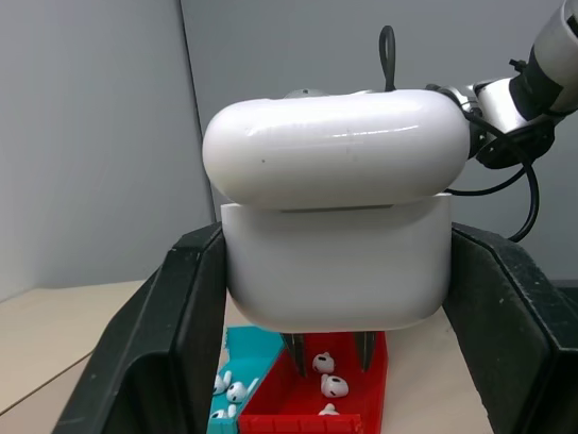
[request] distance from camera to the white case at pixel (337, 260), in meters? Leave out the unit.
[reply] 0.087
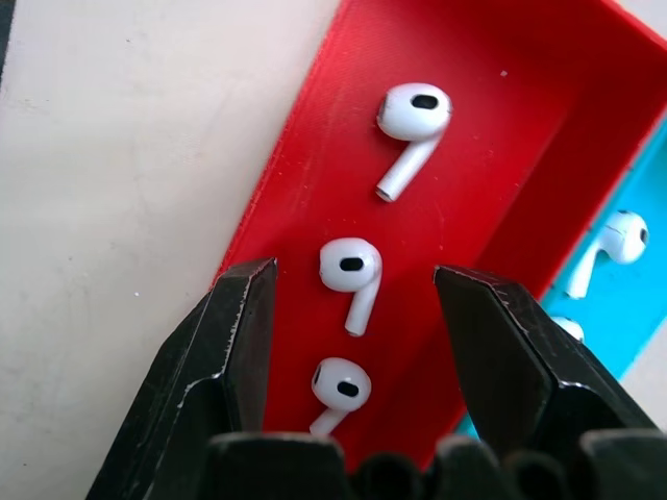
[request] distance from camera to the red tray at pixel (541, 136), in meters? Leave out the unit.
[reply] 0.117
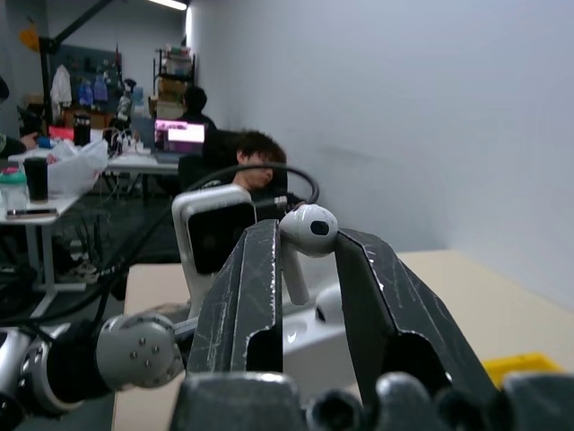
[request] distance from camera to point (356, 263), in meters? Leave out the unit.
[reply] 0.078
